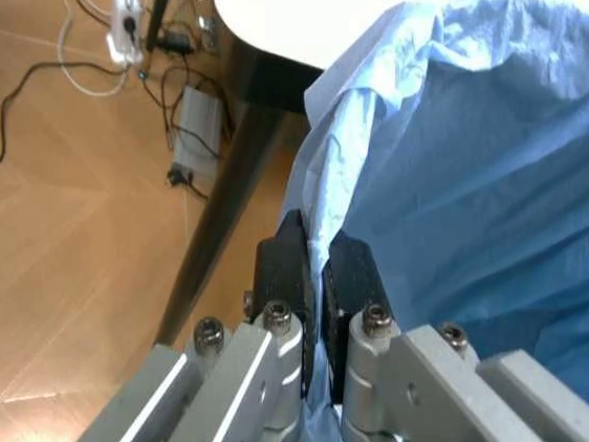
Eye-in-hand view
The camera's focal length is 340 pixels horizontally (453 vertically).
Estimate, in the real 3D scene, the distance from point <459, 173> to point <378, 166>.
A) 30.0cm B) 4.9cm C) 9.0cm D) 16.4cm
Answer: B
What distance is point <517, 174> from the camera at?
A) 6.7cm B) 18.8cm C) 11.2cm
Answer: B
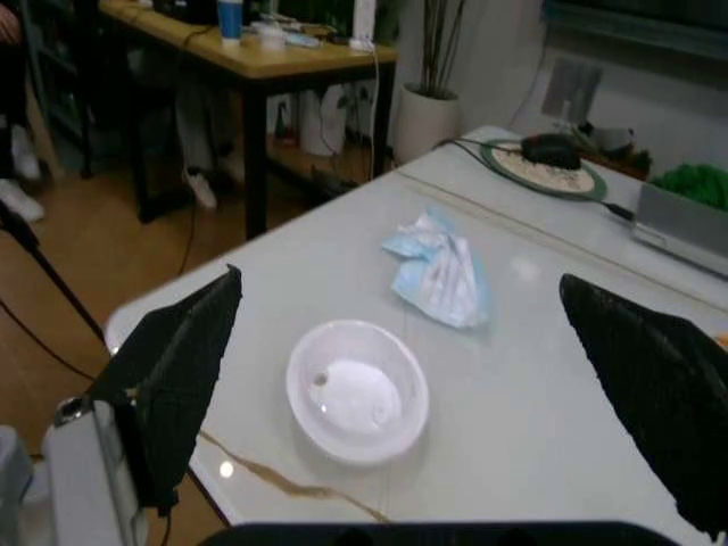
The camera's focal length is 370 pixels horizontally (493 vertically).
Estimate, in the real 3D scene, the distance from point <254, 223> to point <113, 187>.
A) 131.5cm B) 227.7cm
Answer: A
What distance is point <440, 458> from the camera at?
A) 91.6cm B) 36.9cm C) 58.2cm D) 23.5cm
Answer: D
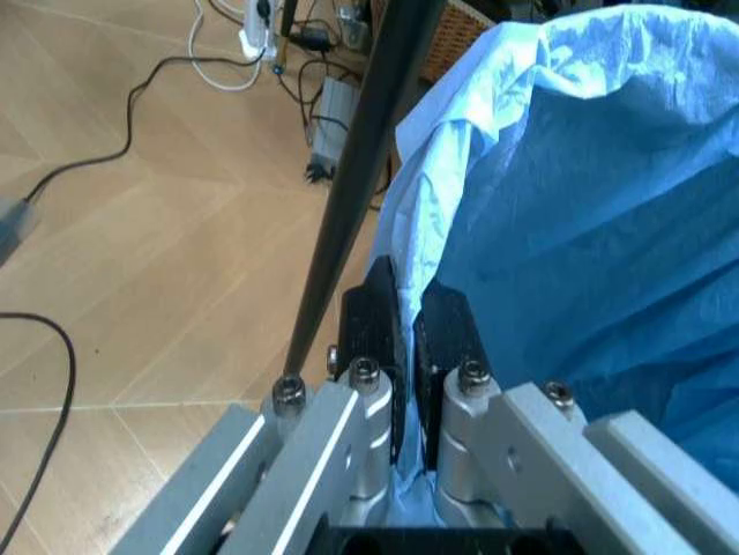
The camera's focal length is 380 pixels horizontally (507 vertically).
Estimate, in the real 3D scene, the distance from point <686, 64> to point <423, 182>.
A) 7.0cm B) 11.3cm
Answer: B
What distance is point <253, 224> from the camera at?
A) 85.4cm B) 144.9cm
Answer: A
